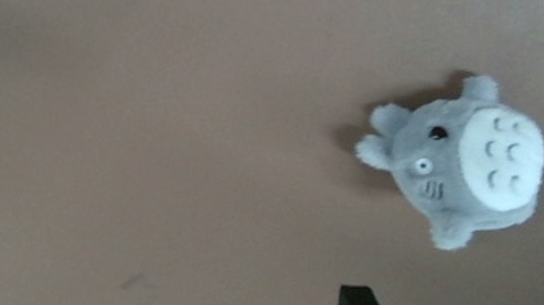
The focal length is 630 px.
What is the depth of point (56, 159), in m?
0.45
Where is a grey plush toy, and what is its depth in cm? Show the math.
Location: (466, 158)
Endpoints: (419, 108), (519, 223)
Span in pixels = √((519 − 419)² + (223 − 108)²) = 152 px
Physical span ≈ 8.9 cm
Distance = focal length × physical span ÷ span in pixels = 630 × 8.9 ÷ 152 = 36.9 cm
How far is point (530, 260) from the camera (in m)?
0.46
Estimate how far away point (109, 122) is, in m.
0.44
